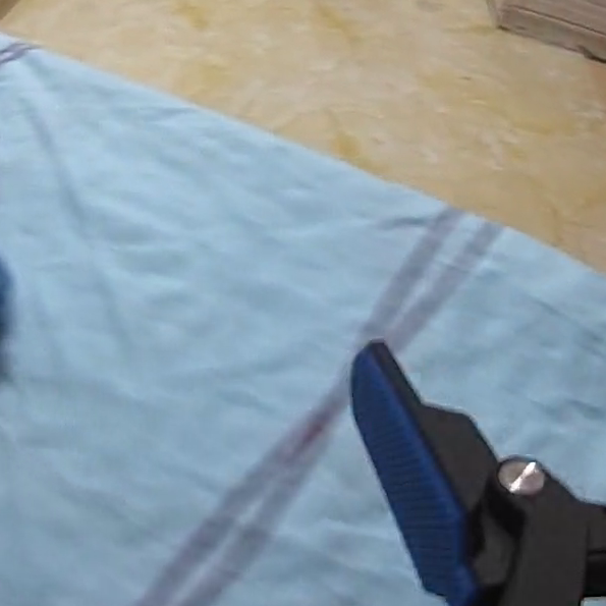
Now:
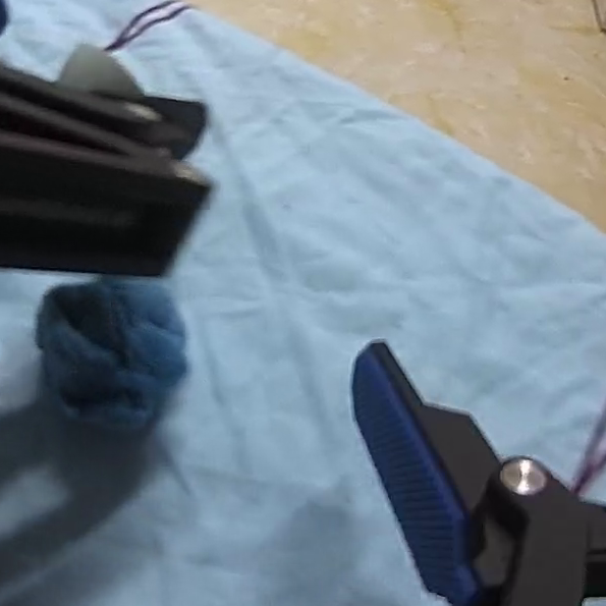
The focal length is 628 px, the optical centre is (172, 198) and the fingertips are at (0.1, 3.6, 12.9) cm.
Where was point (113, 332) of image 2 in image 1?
out of view
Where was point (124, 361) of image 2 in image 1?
out of view
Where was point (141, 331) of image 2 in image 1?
out of view
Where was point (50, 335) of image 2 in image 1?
out of view
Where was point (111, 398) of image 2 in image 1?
out of view
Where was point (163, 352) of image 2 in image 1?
out of view
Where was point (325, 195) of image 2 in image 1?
[126, 174]
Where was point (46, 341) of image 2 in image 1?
out of view
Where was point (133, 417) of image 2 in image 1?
out of view
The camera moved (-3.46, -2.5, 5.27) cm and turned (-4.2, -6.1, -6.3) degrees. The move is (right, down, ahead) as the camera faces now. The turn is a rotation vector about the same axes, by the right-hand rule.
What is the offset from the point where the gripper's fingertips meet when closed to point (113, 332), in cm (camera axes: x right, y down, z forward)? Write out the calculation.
In image 1: out of view, so can't triangulate
Estimated depth ~ 12.5 cm
Right of the camera = (x - centre x) * depth / focal length = (113 - 172) * 12.5 / 628 = -1.2 cm
Down from the camera = (y - centre y) * depth / focal length = (332 - 198) * 12.5 / 628 = 2.7 cm
From the fingertips = (right, down, depth) - fingertips = (-1.2, 2.7, 12.5) - (0.1, 3.6, 12.9) = (-1.3, -0.9, -0.4) cm
Would the fingertips close on that exact spot? yes
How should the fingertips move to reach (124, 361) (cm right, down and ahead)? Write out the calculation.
In image 1: out of view, so can't triangulate
Estimated depth ~ 12.2 cm
Right of the camera = (x - centre x) * depth / focal length = (124 - 172) * 12.2 / 628 = -0.9 cm
Down from the camera = (y - centre y) * depth / focal length = (361 - 198) * 12.2 / 628 = 3.2 cm
From the fingertips = (right, down, depth) - fingertips = (-0.9, 3.2, 12.2) - (0.1, 3.6, 12.9) = (-1.0, -0.4, -0.7) cm
Would the fingertips close on that exact spot? yes
